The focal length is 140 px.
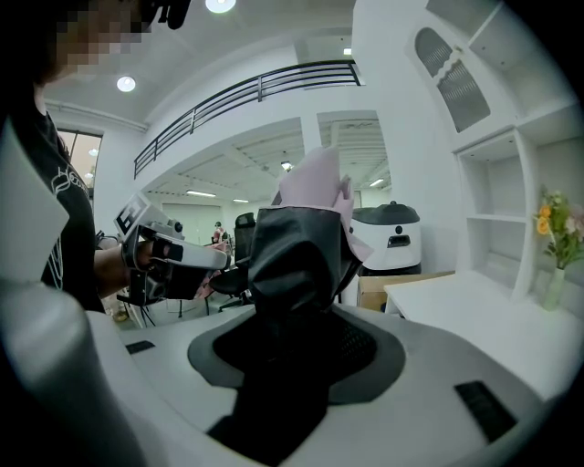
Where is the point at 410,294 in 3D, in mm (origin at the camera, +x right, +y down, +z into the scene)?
(403, 206, 371)

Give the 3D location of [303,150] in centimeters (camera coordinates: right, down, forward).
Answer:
(21.0, -184.1, 274.5)

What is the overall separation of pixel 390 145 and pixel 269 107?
5.405ft

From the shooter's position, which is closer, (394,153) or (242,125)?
(394,153)

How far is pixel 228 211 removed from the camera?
5086 mm

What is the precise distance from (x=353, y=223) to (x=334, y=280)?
927mm

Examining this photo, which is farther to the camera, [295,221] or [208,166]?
[208,166]

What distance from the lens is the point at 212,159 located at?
2.511 metres

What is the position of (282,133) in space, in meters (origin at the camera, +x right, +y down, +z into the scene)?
(-0.201, -1.788, 2.108)

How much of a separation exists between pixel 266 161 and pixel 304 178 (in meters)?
3.499

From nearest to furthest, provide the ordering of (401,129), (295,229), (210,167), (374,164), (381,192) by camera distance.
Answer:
(295,229)
(401,129)
(210,167)
(374,164)
(381,192)

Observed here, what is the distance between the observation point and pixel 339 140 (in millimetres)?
2408

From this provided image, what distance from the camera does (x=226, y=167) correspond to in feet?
9.810

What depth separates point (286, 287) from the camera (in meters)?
0.080

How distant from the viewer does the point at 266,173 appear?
357.6cm

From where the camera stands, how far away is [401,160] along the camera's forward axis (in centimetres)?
106.0

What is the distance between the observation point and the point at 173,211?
13.466 ft

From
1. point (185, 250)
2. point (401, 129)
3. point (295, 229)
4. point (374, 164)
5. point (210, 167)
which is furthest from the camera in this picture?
point (374, 164)

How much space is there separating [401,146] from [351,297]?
1.472 m

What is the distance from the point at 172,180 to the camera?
287.6 centimetres

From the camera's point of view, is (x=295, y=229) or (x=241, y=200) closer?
(x=295, y=229)

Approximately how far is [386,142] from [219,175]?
12.450 ft

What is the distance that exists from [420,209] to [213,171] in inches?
160.90
